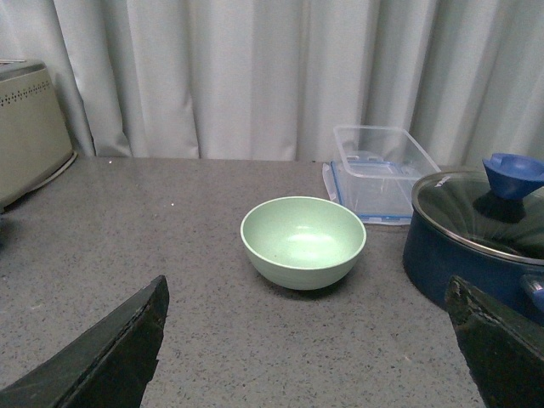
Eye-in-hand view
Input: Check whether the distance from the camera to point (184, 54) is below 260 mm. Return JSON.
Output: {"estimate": false}
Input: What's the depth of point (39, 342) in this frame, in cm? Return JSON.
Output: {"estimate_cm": 31.7}
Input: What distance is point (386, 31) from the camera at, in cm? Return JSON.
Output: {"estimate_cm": 60.2}
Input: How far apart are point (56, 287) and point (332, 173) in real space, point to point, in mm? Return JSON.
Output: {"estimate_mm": 457}
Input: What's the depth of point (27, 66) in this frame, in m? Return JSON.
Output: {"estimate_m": 0.554}
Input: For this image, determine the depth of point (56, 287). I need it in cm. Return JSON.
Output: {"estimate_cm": 38.2}
